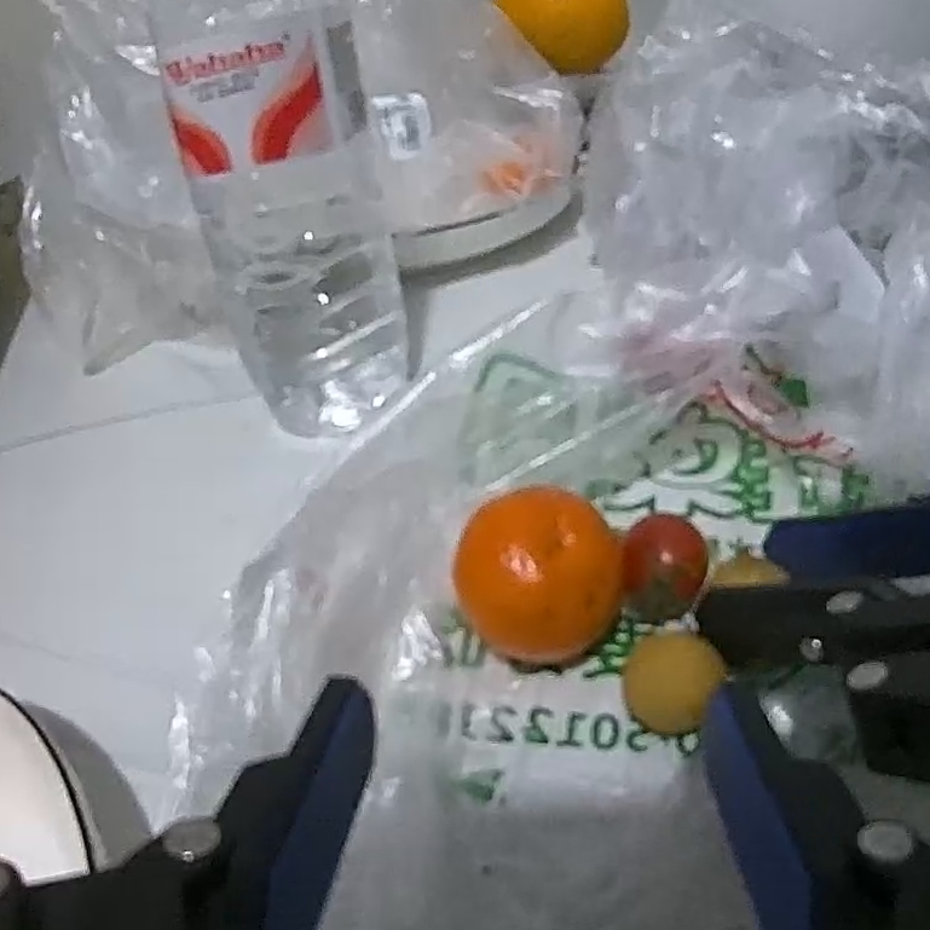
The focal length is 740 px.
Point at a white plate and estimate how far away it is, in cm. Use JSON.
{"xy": [30, 820], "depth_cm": 15.5}
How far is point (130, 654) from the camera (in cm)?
21.0
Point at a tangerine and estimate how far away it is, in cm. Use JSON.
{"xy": [535, 569], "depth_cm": 17.6}
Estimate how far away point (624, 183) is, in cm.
23.4
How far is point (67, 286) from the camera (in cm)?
29.8
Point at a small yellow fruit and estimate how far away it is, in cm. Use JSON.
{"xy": [669, 679], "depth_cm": 17.3}
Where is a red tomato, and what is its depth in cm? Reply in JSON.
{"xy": [662, 564], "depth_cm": 19.4}
